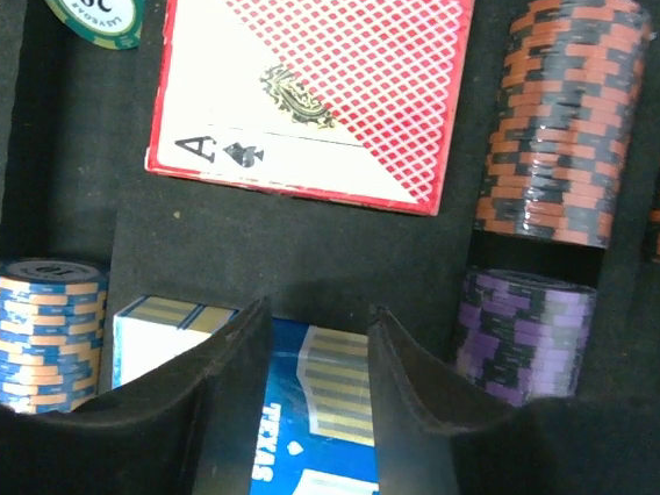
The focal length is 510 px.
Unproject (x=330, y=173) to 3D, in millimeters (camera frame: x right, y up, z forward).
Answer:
(0, 22, 151)

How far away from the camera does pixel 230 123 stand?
15.3 cm

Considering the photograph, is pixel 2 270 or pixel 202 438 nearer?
pixel 202 438

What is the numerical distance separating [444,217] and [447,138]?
0.080 ft

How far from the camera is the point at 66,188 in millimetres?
191

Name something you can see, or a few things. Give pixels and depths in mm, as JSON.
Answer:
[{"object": "red deck", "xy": [311, 86], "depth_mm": 150}, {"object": "blue deck", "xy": [316, 440], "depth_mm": 156}]

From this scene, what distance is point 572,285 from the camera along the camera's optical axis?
152mm

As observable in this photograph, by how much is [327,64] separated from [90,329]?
0.376 ft

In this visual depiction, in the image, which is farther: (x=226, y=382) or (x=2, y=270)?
(x=2, y=270)

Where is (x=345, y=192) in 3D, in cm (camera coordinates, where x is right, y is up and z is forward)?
(0.5, 1.6, 15.1)

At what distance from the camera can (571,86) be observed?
5.32 inches

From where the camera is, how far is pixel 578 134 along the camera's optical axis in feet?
0.443

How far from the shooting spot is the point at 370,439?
0.502 feet

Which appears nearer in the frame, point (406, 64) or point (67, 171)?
point (406, 64)

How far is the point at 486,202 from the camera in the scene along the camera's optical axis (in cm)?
15.0

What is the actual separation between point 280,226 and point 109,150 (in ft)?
0.254

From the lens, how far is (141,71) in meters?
0.164

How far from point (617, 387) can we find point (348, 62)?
14.5 centimetres
